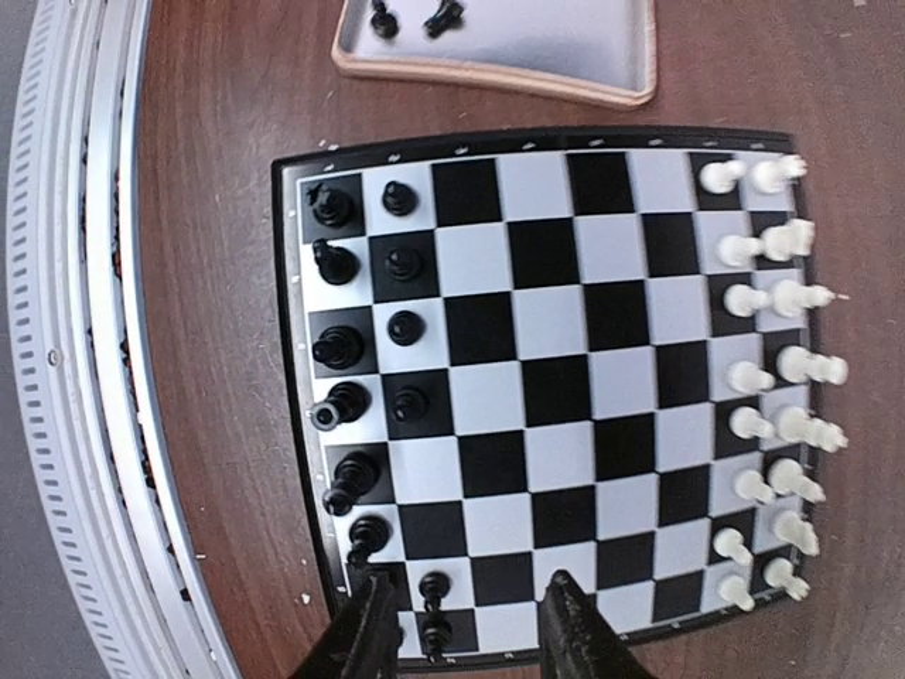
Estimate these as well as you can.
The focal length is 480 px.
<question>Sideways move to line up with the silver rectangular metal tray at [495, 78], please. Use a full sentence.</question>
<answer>The left/right gap between the gripper fingers and the silver rectangular metal tray measures 1.6 cm right.</answer>
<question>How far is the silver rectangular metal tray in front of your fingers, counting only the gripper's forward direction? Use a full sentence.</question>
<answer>Measured along the approach axis, the fingertips are short of the silver rectangular metal tray by 18.8 cm.</answer>
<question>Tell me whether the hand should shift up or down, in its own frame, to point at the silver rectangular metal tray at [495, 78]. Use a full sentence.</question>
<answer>To aim directly at the silver rectangular metal tray at [495, 78], the end effector must shift, in its own frame, up.</answer>
